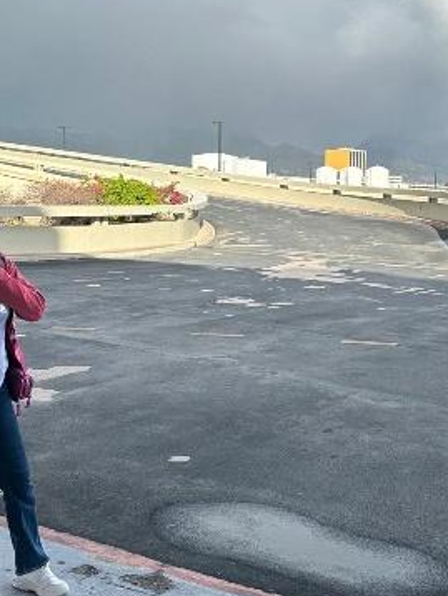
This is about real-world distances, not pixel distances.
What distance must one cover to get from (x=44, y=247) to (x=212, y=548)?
68.5 feet

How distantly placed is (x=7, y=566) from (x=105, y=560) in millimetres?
508

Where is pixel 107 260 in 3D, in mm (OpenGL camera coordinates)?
(-3022, 978, -24652)

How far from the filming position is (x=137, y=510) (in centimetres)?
599

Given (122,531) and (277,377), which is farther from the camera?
(277,377)

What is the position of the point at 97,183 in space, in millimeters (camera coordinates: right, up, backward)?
(-4725, 4275, -35479)

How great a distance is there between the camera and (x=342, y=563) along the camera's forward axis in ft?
17.1

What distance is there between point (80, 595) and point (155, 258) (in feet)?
69.9

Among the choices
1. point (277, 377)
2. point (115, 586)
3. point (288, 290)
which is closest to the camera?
point (115, 586)

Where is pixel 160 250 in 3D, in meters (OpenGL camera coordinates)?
(-1.90, 1.44, -28.55)

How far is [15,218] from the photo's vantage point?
30.1m

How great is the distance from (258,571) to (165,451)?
229 centimetres

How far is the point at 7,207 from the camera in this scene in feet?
85.4

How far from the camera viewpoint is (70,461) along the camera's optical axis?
699cm

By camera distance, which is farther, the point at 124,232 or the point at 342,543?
the point at 124,232

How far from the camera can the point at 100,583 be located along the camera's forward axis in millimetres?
4774

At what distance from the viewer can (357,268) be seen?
2443 cm

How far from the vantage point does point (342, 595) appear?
482cm

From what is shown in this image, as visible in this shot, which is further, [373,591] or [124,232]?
[124,232]

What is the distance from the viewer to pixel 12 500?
4.58 m

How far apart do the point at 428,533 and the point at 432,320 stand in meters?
10.0

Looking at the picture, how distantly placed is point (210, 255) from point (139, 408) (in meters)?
18.6

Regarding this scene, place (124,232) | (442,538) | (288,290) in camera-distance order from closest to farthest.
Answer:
(442,538) → (288,290) → (124,232)
